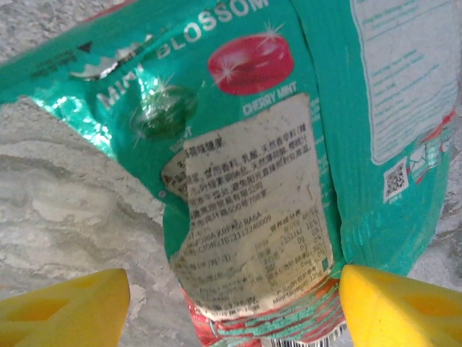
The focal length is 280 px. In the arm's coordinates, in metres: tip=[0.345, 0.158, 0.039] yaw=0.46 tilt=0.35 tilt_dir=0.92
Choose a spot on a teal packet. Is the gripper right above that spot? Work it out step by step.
Teal packet: pixel (286, 124)
Where the gripper would land: (235, 280)
Gap right in the image ≈ 0.006 m
Gap up in the image ≈ 0.053 m
Image right, in the arm's axes = (cos(yaw), sin(yaw)) = (cos(0.46), sin(0.46)) = (0.896, 0.444)
Image up, in the arm's axes = (-sin(yaw), cos(yaw)) = (-0.444, 0.896)
Move = gap right · image right + gap up · image up = 0.006 · (0.896, 0.444) + 0.053 · (-0.444, 0.896) = (-0.018, 0.050) m
Target = tip + move = (0.345, 0.158) + (-0.018, 0.050) = (0.327, 0.208) m
Length of the move = √((-0.018)² + 0.050²) = 0.053 m
Lined up (within 0.02 m)? 0.053 ≥ 0.02, so no
